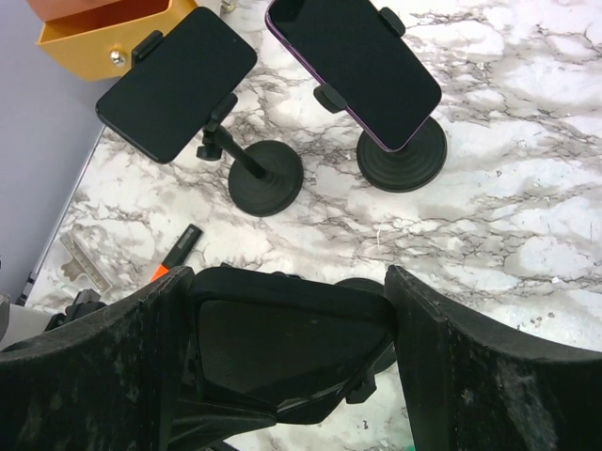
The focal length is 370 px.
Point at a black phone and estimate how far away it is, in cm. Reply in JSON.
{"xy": [164, 101], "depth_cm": 30.7}
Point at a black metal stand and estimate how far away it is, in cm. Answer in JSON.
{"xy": [266, 173], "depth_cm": 51.0}
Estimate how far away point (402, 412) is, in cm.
40.2
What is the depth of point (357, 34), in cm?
27.9
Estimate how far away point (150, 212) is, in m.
0.584
